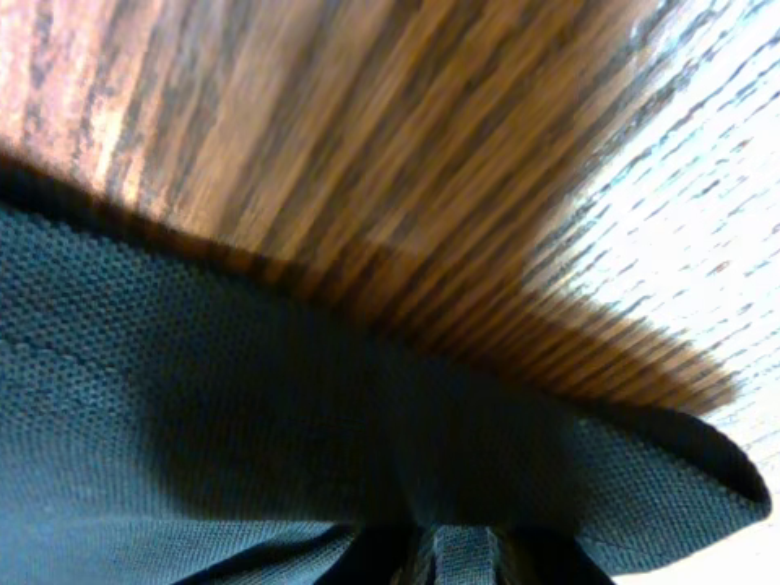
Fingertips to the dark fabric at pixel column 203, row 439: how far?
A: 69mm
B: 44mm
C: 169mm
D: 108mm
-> B
